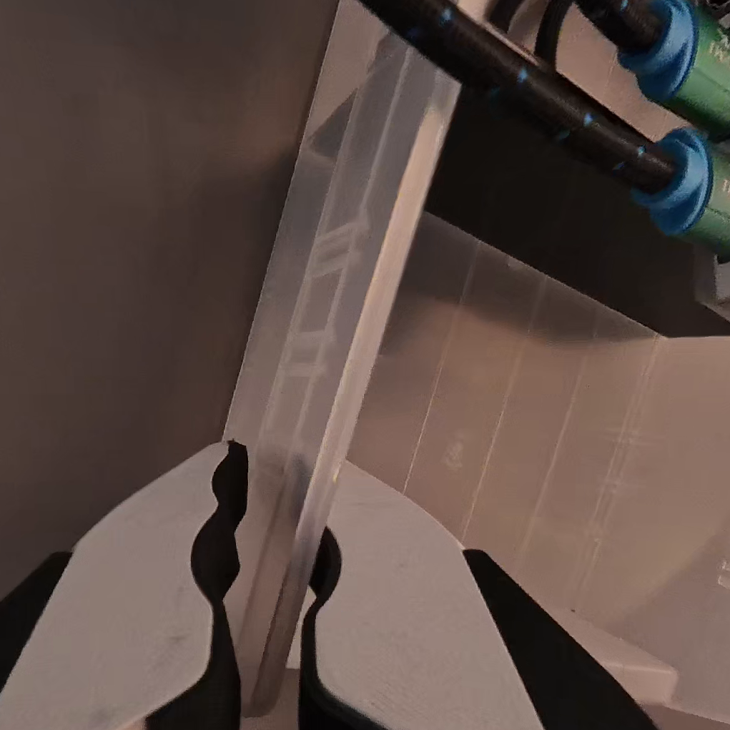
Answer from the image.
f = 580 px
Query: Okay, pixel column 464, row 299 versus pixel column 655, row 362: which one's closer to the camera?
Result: pixel column 464, row 299
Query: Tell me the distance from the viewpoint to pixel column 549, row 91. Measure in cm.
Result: 10 cm
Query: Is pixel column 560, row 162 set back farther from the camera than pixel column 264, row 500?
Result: yep
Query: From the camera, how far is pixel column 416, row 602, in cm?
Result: 8 cm
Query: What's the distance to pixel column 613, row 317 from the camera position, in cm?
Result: 25 cm
